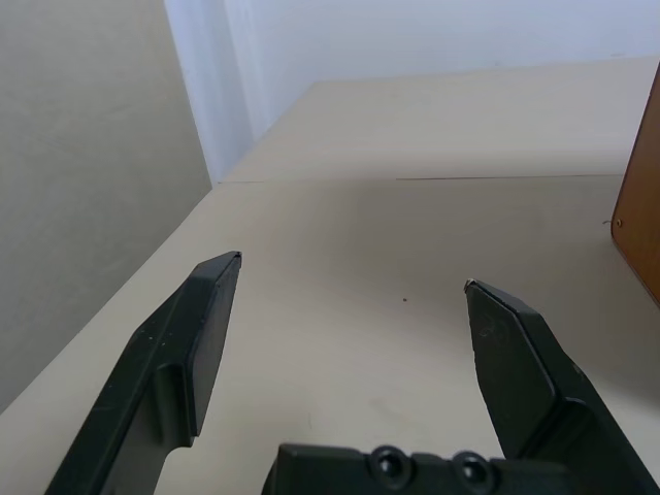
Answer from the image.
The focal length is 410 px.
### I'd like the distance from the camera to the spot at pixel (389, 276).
approximately 250 millimetres

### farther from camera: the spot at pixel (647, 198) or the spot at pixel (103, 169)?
the spot at pixel (103, 169)

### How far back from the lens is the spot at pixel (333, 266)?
approximately 272 millimetres

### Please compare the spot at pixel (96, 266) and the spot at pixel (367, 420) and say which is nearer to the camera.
the spot at pixel (367, 420)

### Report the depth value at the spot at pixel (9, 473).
approximately 182 millimetres

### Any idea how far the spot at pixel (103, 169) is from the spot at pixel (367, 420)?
approximately 580 millimetres

